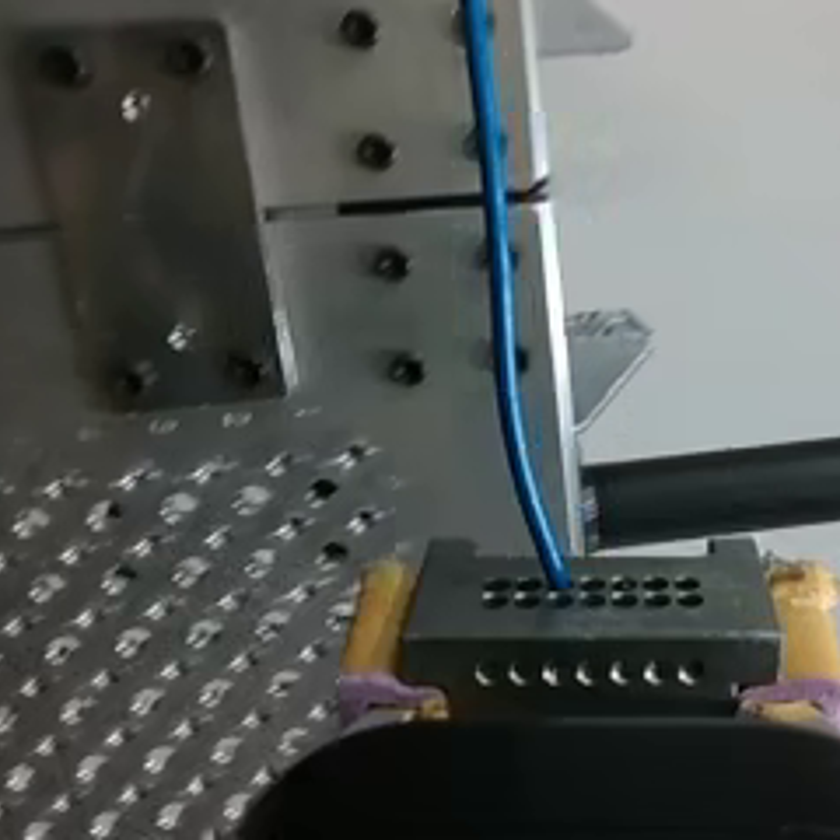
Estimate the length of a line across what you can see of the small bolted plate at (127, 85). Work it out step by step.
True size ≈ 5.1 cm
Edge pixels: (57, 232), (253, 196)
Apparent size = √((253 − 57)² + (232 − 196)²) = 199 px
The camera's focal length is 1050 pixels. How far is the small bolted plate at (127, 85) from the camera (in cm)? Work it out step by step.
Distance from the camera = focal length × true size ÷ apparent size = 1050 × 5.1 ÷ 199 = 26.9 cm
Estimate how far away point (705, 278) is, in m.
0.335
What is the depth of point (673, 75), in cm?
31.4
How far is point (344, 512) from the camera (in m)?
0.308
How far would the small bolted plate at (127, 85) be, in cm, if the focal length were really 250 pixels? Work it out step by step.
Distance from the camera = focal length × true size ÷ apparent size = 250 × 5.1 ÷ 199 = 6.4 cm
